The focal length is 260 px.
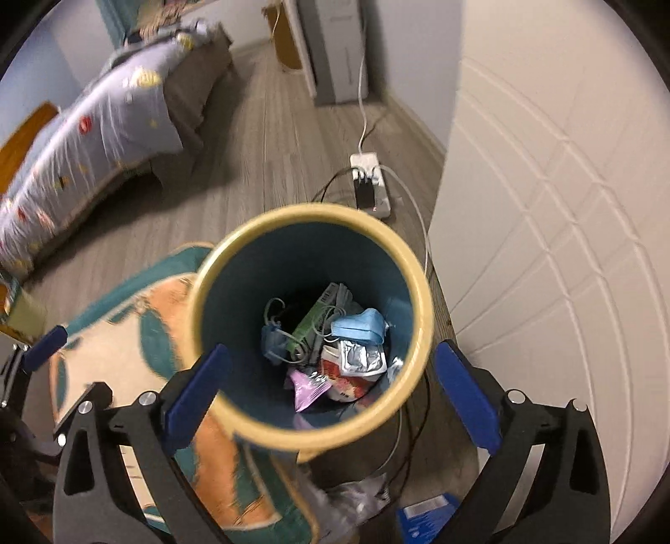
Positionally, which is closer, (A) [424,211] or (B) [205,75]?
(A) [424,211]

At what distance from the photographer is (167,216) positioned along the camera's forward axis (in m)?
0.745

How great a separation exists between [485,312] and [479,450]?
0.276 metres

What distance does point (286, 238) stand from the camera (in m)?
0.319

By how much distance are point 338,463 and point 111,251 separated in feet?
3.438

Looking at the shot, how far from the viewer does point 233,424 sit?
0.648ft

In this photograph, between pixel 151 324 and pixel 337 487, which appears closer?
pixel 151 324

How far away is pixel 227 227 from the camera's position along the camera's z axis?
66.7cm

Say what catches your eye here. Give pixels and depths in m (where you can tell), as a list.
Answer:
- green pack [312, 322]: 0.384 m
- light blue face mask [359, 327]: 0.365 m
- purple wrapper [308, 387]: 0.320 m
- blue packet [422, 519]
- silver wrapper [362, 358]: 0.360 m

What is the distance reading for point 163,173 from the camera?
2.503ft

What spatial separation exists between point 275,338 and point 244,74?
6.332 ft

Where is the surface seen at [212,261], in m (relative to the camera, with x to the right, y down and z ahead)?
(-0.142, -0.015, 0.282)

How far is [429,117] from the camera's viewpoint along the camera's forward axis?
0.589 metres

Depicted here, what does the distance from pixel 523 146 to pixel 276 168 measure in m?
0.715

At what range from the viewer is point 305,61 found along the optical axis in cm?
72.7

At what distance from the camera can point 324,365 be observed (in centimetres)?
38.8

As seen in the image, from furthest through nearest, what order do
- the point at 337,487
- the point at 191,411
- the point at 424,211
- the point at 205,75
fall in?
the point at 205,75, the point at 424,211, the point at 337,487, the point at 191,411

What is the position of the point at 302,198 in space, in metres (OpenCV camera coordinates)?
(-0.079, -0.203, 0.668)
